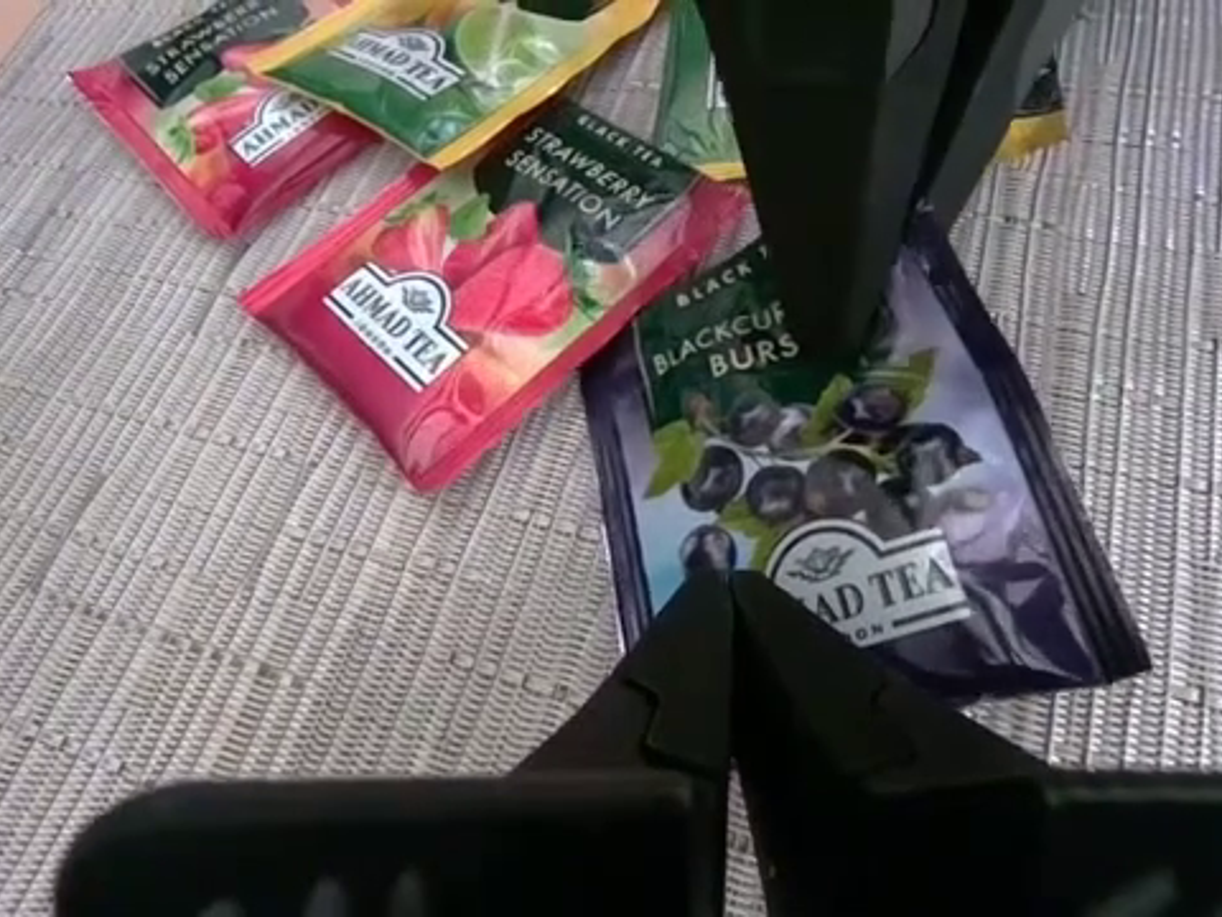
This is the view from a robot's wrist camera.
Pushing the dark blackcurrant sachet @ (856, 475) to the yellow lemon-lime sachet @ (431, 67) moves it, in depth from the camera, farther
Sliding the dark blackcurrant sachet @ (856, 475) over to the strawberry sachet @ (477, 281) would move it in the image in this vertical direction: up.
For the yellow lemon-lime sachet @ (431, 67) versus the dark blackcurrant sachet @ (856, 475) in the camera frame, the vertical direction is up.
from the camera's view, the dark blackcurrant sachet @ (856, 475) is, relative to the yellow lemon-lime sachet @ (431, 67), on the right.
If the dark blackcurrant sachet @ (856, 475) were picked up and set down at the strawberry sachet @ (477, 281), it would have traveled across the image to the left.
